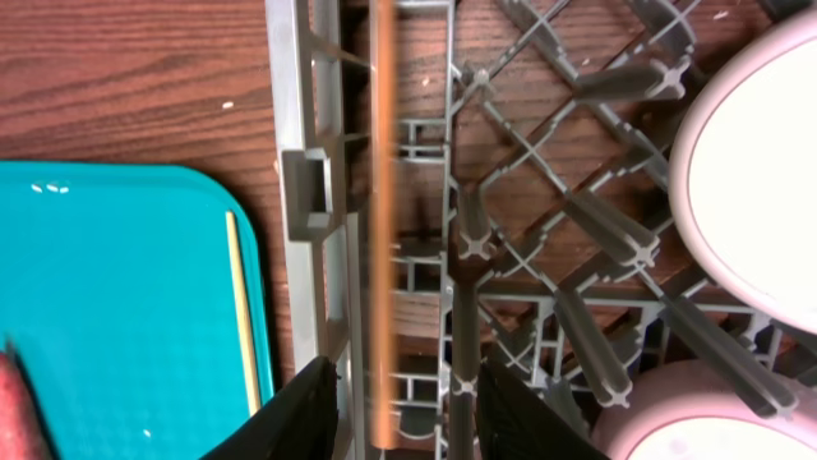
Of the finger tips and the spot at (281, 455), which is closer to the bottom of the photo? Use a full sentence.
The spot at (281, 455) is nearer the bottom of the photo than the finger tips.
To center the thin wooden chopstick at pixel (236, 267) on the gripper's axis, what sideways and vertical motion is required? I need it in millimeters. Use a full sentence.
It's 101mm to the left and 53mm down in the gripper's frame.
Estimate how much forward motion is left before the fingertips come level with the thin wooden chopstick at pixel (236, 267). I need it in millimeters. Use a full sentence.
For the fingertips to be even with the thin wooden chopstick at pixel (236, 267), the arm must advance 142mm.
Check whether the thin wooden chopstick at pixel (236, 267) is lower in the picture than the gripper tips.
No.
